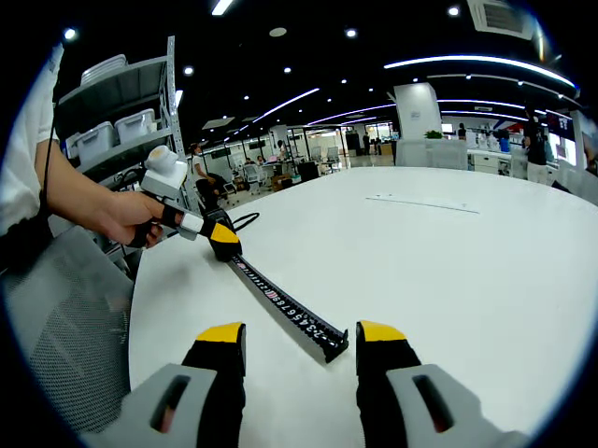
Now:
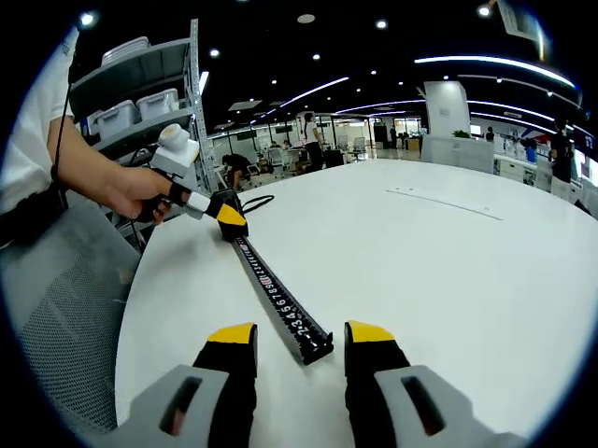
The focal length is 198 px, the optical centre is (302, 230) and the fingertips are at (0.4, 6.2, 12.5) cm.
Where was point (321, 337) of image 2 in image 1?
[337, 336]
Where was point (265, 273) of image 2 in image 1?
[269, 287]
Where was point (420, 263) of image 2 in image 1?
[409, 262]
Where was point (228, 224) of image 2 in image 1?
[224, 243]
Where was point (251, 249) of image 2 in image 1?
[249, 266]
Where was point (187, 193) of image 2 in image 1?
[180, 215]
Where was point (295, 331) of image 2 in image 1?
[312, 335]
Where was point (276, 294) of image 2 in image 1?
[284, 305]
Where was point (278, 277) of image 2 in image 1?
[283, 290]
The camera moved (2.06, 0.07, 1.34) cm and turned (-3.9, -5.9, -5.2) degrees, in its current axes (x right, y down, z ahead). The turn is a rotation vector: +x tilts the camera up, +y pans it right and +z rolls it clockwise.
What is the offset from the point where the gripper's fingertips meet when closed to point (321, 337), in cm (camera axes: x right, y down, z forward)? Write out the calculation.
Match in image 1: (337, 336)
Lens distortion: significant, but it mostly cancels in the depth
Without the rotation = (337, 336) rotated by (3.9, 5.9, 5.2) degrees = (348, 325)
Parallax in x = 348 − 321 = 27 px
Pixels from centre = 348 − 302 = 46 px
Depth = (focal length × move right − pixels from centre × move ahead) / parallax = (198 × 2.06 − 46 × 1.34) / 27 = (407.88 − 61.64) / 27 = 346.24 / 27 = 12.8 cm
Right of the camera ≈ 1.4 cm
Down from the camera ≈ 7.8 cm
Offset = (right, down, depth) − fingertips = (1.4, 7.8, 12.8) − (0.4, 6.2, 12.5) = (1.0, 1.6, 0.3) cm
Between the fingers? maybe
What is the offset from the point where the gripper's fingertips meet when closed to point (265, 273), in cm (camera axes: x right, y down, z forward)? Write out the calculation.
Match in image 1: (269, 287)
Lens distortion: small
Without the rotation = (269, 287) rotated by (3.9, 5.9, 5.2) degrees = (286, 270)
Parallax in x = 286 − 265 = 21 px
Pixels from centre = 286 − 302 = -16 px
Depth = (focal length × move right − pixels from centre × move ahead) / parallax = (198 × 2.06 − (-16) × 1.34) / 21 = (407.88 − (-21.44)) / 21 = 429.32 / 21 = 20.4 cm
Right of the camera = (x − centre x) × depth / focal length = (265 − 302) × 20.4 / 198 = -3.8 cm
Down from the camera = (y − centre y) × depth / focal length = (273 − 230) × 20.4 / 198 = 4.4 cm
Offset = (right, down, depth) − fingertips = (-3.8, 4.4, 20.4) − (0.4, 6.2, 12.5) = (-4.2, -1.8, 7.9) cm
Between the fingers? no
